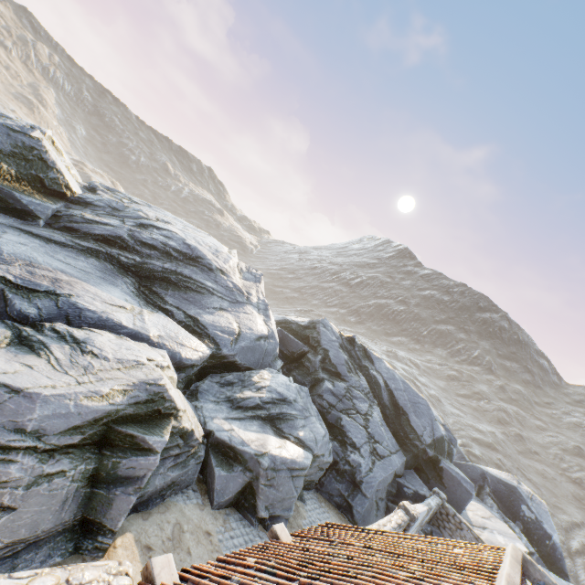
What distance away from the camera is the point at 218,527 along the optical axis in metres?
9.46

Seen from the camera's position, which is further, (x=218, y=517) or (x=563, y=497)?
(x=563, y=497)

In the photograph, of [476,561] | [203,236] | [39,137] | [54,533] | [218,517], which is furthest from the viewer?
[203,236]

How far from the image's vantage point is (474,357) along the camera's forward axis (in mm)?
77625

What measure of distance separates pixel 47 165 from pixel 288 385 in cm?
1676

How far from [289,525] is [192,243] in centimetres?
1510

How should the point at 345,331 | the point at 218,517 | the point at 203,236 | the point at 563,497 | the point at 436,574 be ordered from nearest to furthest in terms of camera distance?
the point at 436,574 → the point at 218,517 → the point at 203,236 → the point at 563,497 → the point at 345,331

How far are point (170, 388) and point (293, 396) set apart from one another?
8.12 metres

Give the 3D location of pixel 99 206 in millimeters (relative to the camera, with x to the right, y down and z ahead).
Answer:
(-11257, -5030, 17031)

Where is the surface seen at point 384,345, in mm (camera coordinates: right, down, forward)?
(23103, 13448, 73562)

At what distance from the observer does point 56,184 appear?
50.9 ft

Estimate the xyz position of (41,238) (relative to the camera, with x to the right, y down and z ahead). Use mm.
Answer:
(-10904, -2363, 12711)

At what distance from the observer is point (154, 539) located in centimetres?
791

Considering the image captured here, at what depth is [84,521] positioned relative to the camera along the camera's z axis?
6.81 metres

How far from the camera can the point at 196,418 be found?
35.6 feet

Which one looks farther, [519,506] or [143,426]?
[519,506]

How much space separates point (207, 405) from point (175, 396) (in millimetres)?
4135

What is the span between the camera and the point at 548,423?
62.6 m

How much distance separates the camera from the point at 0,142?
13016 mm

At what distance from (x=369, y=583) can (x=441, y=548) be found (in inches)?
107

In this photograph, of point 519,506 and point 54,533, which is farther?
point 519,506

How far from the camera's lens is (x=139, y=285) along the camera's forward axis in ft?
47.0

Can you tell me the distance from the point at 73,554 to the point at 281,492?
21.5 feet
